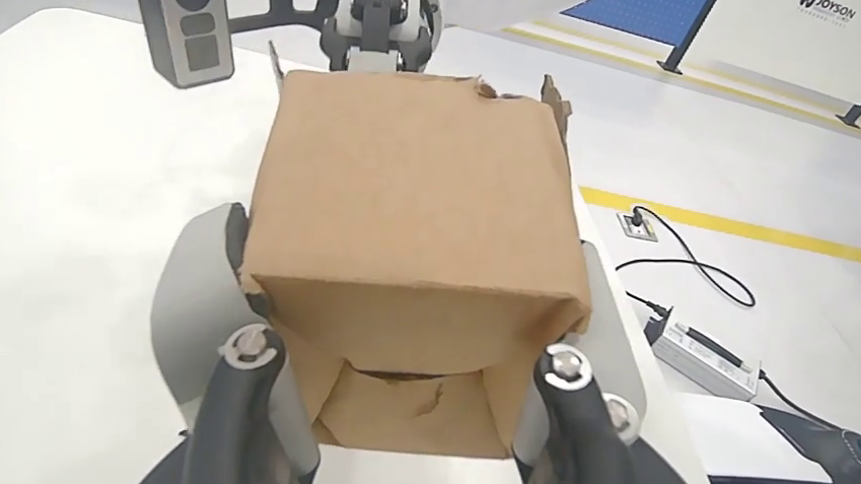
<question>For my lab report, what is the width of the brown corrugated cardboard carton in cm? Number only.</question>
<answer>6.7</answer>
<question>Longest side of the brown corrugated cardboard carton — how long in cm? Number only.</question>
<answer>9.9</answer>
